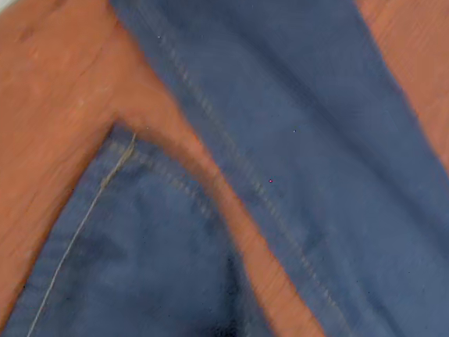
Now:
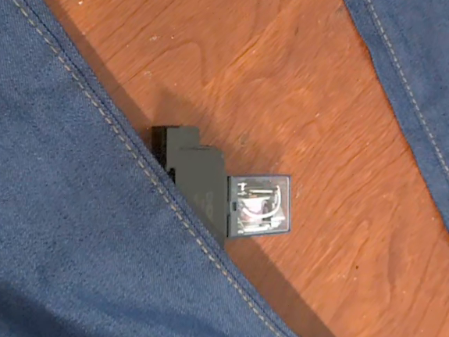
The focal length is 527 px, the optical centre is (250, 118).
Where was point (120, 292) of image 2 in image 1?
out of view
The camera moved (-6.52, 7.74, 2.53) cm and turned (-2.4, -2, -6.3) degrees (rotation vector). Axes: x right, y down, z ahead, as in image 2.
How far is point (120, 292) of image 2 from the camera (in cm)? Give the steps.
Same point in image 1: out of view, so can't triangulate
Estimated depth ≈ 23.4 cm
